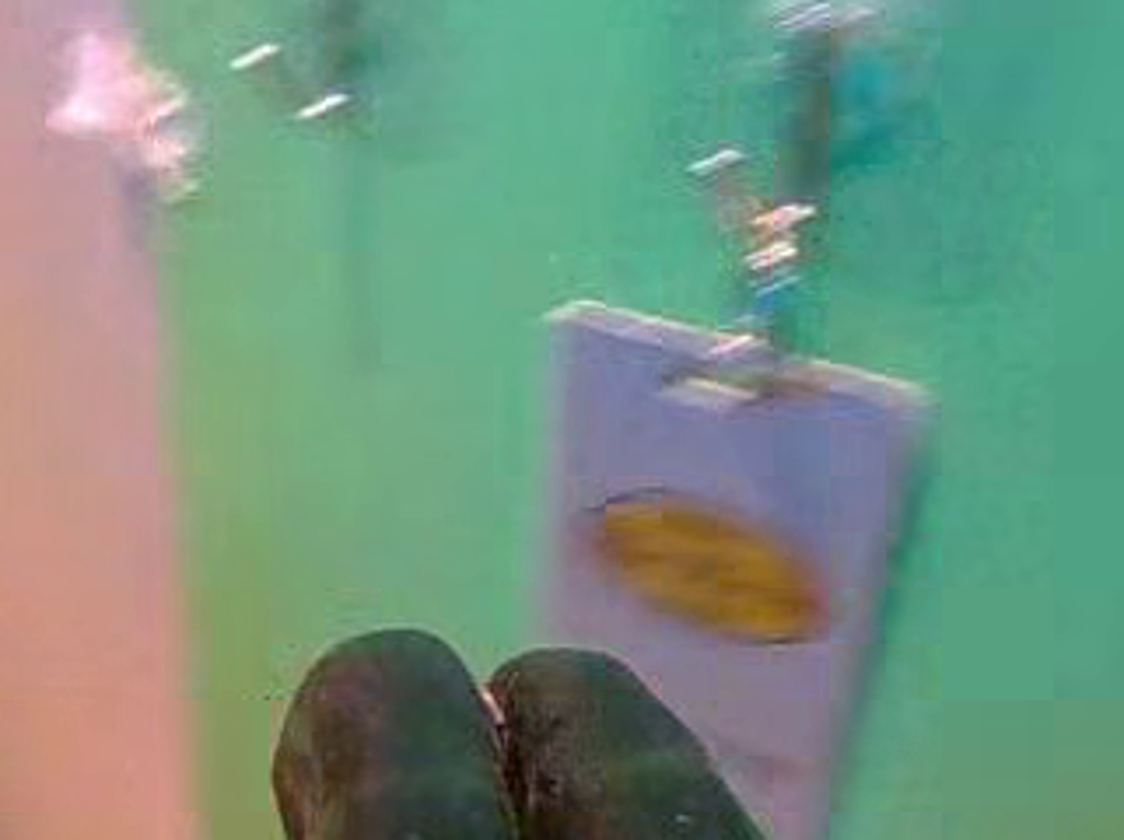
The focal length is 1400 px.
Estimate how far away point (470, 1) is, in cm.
20.8
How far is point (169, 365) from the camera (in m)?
0.341
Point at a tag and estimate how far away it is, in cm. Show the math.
Location: (719, 558)
Edge pixels: (550, 547), (873, 625)
Apparent size = sqrt((873 - 550)^2 + (625 - 547)^2) = 332 px
True size ≈ 4.9 cm
Distance from the camera = focal length * true size / apparent size = 1400 * 4.9 / 332 = 20.7 cm
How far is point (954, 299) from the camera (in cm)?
16.0
